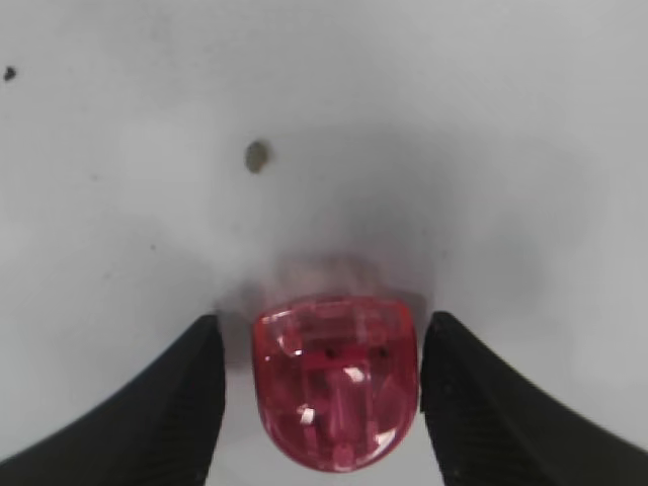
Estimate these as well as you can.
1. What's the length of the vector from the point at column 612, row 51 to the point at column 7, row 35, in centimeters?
Roughly 12.3 cm.
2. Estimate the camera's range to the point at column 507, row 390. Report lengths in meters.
About 0.084 m.
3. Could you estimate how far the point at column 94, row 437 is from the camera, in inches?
Maybe 2.7 in.
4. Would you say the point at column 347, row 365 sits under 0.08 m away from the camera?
No.
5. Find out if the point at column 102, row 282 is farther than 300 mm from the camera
No.
